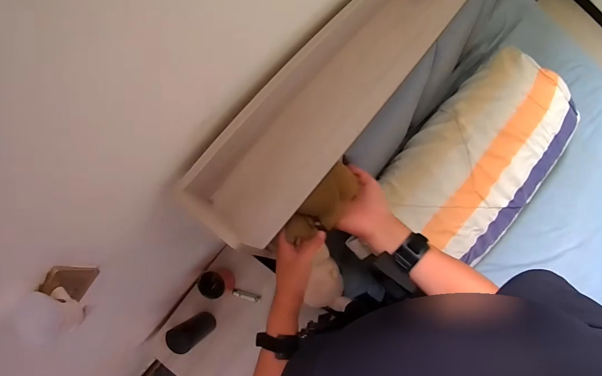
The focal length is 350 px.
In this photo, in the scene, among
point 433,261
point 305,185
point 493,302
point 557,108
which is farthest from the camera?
point 557,108

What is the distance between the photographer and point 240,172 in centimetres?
49.2

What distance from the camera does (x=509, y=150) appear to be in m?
0.808

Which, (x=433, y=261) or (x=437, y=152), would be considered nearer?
(x=433, y=261)

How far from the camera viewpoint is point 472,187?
2.573 ft

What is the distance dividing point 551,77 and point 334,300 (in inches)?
35.66

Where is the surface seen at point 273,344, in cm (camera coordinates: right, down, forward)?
(-4.0, 22.0, 44.9)

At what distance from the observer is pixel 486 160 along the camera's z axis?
801 mm

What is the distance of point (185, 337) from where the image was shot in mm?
704

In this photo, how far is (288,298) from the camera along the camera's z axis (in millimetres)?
471

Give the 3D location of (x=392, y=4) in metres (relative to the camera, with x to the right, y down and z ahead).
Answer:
(0.160, -0.321, 0.531)

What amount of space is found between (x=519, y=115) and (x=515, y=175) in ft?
0.549

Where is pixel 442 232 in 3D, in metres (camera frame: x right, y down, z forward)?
(0.329, 0.108, 0.760)

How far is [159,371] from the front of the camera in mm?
1276

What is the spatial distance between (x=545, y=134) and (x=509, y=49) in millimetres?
306

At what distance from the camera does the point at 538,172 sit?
2.705 ft

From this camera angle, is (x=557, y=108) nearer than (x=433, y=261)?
No

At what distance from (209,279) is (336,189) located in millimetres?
547

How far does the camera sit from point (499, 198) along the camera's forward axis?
0.804m

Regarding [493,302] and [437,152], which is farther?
[437,152]

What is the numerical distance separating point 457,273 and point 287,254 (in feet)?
0.791

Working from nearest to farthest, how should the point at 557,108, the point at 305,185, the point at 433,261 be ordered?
the point at 433,261, the point at 305,185, the point at 557,108

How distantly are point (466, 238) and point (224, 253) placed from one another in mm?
657
